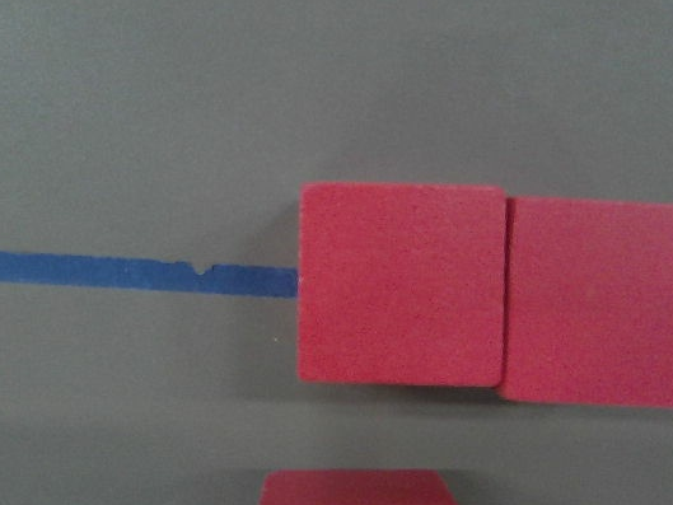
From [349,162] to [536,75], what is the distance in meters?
0.07

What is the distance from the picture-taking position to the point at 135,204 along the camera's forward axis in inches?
7.39

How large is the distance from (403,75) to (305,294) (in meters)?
0.09

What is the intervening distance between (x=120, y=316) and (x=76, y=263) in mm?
22

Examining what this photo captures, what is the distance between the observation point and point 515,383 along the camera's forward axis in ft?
0.48

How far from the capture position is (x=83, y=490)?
0.19 meters

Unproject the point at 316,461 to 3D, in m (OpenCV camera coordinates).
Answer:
(-0.007, 0.068, 0.196)

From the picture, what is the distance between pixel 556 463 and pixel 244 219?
0.13 m

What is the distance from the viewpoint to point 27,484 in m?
0.19

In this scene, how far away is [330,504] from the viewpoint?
156 millimetres

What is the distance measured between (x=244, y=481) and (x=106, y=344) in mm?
64

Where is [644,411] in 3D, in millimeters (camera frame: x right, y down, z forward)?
(102, 53, 201)

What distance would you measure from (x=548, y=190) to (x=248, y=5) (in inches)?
4.50

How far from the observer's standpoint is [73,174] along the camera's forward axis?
186mm

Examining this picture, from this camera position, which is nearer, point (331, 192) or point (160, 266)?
point (331, 192)

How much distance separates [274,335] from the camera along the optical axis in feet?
0.63

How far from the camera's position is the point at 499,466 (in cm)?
19.9

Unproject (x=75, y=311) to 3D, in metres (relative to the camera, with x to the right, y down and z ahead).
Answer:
(-0.084, 0.019, 0.188)

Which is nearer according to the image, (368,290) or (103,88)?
(368,290)

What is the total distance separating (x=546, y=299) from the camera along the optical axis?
146 millimetres

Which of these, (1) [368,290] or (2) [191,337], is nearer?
(1) [368,290]
